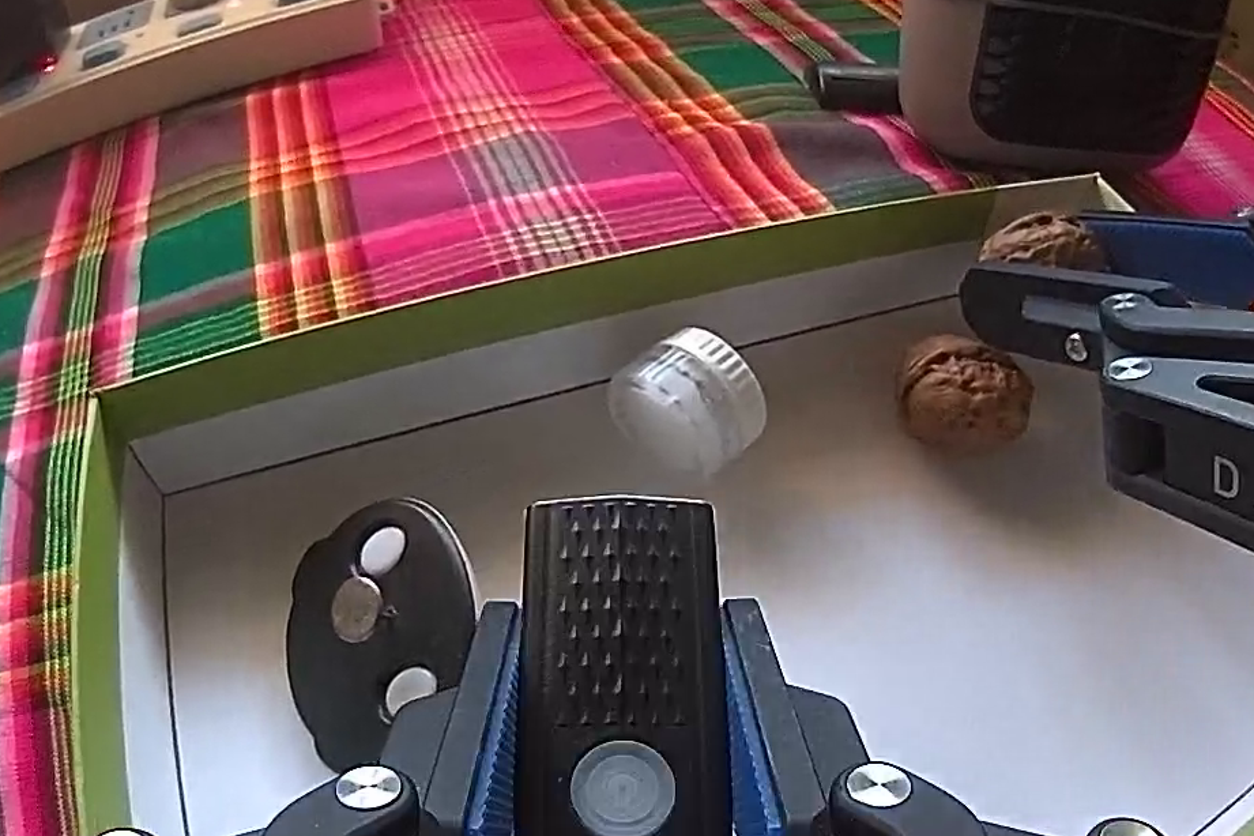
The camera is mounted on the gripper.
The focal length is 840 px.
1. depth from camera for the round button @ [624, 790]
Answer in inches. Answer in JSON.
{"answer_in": 3.7}
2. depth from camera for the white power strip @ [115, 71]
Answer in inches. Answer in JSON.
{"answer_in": 9.9}
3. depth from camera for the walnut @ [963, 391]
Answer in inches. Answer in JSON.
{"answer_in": 6.2}
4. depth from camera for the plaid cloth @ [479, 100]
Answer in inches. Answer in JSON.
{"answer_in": 10.4}
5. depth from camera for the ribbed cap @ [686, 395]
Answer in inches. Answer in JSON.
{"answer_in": 5.9}
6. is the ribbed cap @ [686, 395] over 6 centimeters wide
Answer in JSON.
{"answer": false}
